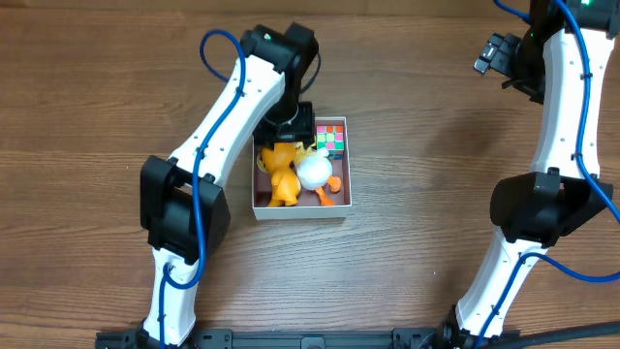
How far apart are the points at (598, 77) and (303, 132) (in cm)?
40.7
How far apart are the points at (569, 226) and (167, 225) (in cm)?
49.5
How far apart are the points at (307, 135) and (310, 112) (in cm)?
3.8
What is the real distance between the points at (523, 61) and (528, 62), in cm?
0.8
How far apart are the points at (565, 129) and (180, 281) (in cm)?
50.8
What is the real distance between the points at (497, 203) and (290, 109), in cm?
32.9
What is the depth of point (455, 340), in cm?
69.9
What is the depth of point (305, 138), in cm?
74.3
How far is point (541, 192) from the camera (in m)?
0.503
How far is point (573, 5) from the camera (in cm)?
52.5
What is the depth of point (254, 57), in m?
0.563
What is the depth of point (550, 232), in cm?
56.9
